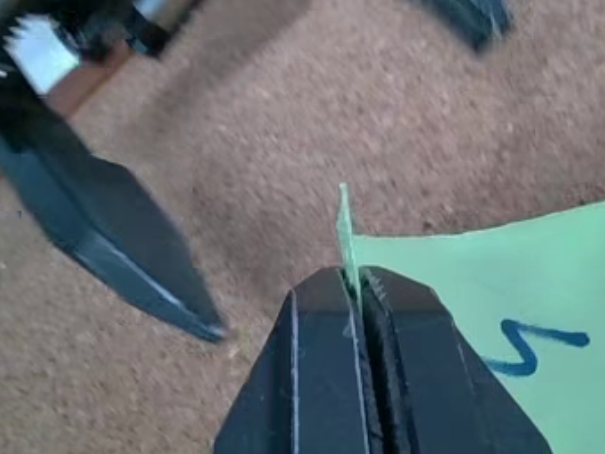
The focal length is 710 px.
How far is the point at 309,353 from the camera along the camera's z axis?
7.3 cm

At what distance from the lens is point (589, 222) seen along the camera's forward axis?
0.141 metres

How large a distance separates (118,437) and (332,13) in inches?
5.32

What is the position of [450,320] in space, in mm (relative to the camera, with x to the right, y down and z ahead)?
(17, 11, 79)

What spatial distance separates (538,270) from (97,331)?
11.8 centimetres

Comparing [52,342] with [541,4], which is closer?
[541,4]

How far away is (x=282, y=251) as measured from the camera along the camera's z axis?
17.6 cm

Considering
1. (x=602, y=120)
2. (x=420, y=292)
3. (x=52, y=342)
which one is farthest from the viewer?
(x=52, y=342)

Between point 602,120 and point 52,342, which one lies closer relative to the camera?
point 602,120

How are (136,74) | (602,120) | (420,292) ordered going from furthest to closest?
1. (136,74)
2. (602,120)
3. (420,292)

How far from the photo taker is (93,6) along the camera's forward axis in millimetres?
158

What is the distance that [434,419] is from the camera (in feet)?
0.215

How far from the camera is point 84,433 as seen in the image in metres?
0.175

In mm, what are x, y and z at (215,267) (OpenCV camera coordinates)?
(-23, 11, 184)

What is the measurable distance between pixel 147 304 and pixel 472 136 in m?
0.085

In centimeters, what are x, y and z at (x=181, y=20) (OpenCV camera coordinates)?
(-3.0, -5.1, 17.3)

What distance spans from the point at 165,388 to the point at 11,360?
60 millimetres

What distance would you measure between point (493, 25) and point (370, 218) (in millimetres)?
64

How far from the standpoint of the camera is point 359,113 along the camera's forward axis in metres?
0.187

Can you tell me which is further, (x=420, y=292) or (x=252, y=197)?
(x=252, y=197)

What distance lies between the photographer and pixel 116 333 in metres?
0.188

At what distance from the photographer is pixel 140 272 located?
13.3 centimetres

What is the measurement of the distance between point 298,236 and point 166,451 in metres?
0.060
